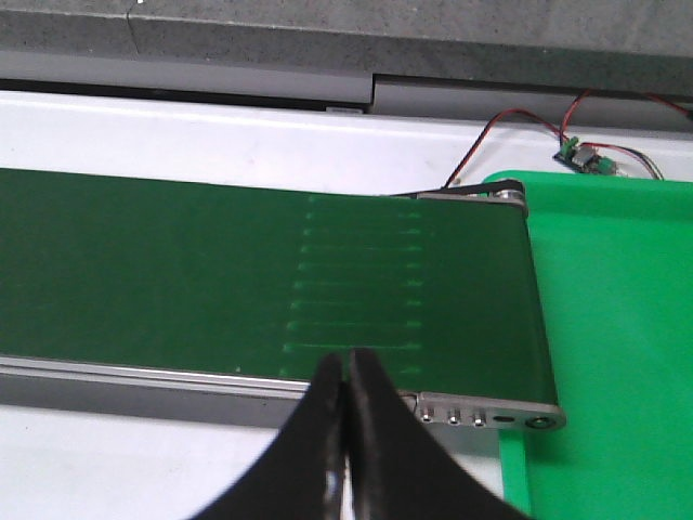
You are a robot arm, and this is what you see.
What's the camera depth reading for point x=454, y=257, in mm? Just the number.
356
What's the camera depth reading for point x=498, y=314, in mm? Just the number.
327
What's the camera depth reading for point x=224, y=231, in mm? Just the number.
367
What's the camera depth reading for point x=599, y=343, in mm? Just the number.
387
What's the camera depth reading for point x=243, y=171, in mm? Just the number.
502
